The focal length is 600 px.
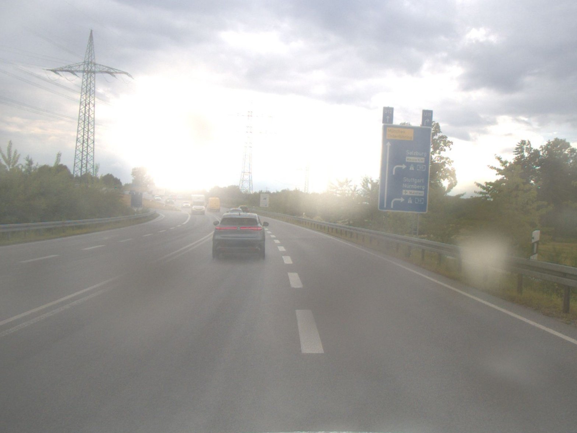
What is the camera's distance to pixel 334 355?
21.5 feet

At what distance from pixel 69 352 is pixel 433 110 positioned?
2952 cm

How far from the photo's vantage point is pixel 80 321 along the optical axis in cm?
841

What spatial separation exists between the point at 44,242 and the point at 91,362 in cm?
2389

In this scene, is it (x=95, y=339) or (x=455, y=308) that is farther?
(x=455, y=308)

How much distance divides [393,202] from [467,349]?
1047 inches

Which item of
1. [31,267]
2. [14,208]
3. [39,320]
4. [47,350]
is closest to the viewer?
[47,350]

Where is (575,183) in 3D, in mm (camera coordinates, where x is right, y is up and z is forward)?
(9572, 1039, 19674)

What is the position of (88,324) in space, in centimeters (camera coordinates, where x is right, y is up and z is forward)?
(-276, -142, 831)

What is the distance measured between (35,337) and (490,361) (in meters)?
5.35

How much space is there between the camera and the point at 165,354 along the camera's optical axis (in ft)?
21.3

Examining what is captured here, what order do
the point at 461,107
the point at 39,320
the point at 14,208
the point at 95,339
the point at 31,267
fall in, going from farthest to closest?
1. the point at 14,208
2. the point at 461,107
3. the point at 31,267
4. the point at 39,320
5. the point at 95,339

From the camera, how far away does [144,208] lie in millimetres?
70661

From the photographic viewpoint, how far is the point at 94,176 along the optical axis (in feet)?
199

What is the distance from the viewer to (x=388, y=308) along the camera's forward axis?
9.85 metres

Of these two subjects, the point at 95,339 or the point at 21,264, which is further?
the point at 21,264

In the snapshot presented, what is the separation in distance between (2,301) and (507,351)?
794cm

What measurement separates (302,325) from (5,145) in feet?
136

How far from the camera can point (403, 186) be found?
3310cm

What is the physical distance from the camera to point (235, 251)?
18680 mm

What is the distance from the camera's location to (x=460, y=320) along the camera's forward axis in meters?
8.75

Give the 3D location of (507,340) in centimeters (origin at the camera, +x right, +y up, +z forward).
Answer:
(271, -146, 733)

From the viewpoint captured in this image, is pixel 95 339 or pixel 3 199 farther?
pixel 3 199
